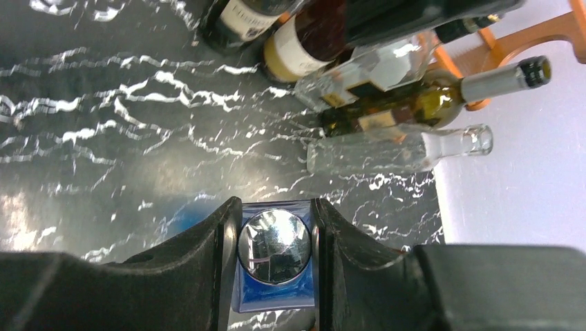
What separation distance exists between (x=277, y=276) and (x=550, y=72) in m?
0.313

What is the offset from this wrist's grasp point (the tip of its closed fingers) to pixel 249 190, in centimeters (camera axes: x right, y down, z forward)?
(-5.5, 1.4, 27.5)

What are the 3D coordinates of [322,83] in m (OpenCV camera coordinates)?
(0.040, -0.119, 0.415)

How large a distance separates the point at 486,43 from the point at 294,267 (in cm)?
55.1

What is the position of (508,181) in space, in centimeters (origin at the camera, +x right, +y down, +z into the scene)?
(41.3, 2.5, 56.9)

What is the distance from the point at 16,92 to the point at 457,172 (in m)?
0.724

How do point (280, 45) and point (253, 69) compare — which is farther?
point (253, 69)

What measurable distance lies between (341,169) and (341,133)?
6.4 centimetres

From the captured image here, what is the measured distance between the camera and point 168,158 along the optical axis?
370mm

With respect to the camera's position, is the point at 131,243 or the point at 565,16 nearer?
the point at 131,243

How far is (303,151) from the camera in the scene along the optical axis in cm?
47.6

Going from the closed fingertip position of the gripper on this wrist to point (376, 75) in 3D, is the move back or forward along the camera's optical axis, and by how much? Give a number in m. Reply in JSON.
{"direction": "forward", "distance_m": 0.202}

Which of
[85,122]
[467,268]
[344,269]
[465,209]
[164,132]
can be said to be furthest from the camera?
[465,209]

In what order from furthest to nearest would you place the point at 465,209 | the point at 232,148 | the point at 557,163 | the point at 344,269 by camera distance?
the point at 465,209, the point at 557,163, the point at 232,148, the point at 344,269

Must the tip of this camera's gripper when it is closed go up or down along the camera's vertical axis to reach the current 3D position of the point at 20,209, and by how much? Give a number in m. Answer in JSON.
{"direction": "down", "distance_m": 0.023}

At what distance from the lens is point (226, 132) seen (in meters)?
0.411

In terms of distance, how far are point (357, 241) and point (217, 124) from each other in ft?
1.143

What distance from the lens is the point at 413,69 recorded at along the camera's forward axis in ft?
1.083

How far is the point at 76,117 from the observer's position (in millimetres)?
321

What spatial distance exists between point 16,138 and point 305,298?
33.6cm

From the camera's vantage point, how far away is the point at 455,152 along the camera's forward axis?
0.296m

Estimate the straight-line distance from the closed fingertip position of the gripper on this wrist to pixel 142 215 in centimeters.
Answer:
26.6

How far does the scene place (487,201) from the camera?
60.7 cm

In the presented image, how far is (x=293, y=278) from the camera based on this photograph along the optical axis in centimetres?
12.3

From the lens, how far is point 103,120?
33.5 centimetres

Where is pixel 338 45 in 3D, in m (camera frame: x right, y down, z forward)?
(0.051, -0.141, 0.339)

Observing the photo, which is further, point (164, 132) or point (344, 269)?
point (164, 132)
